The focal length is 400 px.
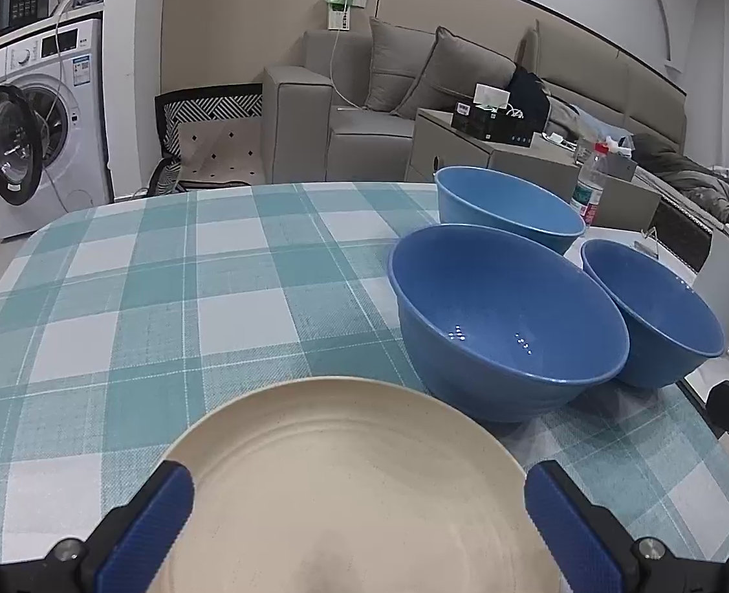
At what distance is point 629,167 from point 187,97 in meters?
1.876

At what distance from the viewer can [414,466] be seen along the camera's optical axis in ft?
0.687

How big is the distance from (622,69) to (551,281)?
9.440 feet

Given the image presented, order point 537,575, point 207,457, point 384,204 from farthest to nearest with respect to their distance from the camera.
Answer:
point 384,204
point 207,457
point 537,575

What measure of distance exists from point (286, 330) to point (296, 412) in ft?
0.355

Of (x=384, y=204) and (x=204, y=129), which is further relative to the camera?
(x=204, y=129)

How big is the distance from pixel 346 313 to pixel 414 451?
151mm

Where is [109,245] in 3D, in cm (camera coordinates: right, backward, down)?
(-29.2, -38.9, -6.8)

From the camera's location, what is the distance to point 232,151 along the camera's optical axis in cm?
191.8

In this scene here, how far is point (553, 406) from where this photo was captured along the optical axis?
20.7cm

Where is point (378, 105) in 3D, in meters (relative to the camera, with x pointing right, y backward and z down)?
(0.064, -1.690, -0.890)

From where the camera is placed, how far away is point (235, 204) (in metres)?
0.495

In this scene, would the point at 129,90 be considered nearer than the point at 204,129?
Yes

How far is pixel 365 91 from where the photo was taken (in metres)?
1.757

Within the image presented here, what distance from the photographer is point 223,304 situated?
1.070 ft

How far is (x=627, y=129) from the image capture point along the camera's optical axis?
2246 mm

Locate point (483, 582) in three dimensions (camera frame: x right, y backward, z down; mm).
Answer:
(61, -153, 140)

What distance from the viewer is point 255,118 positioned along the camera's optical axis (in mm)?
1845

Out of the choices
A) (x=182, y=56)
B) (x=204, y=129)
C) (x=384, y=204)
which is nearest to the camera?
(x=384, y=204)

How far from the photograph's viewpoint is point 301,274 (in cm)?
37.8

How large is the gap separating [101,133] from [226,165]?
0.789 meters

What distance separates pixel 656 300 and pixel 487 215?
216 mm

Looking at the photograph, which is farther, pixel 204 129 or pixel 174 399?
pixel 204 129
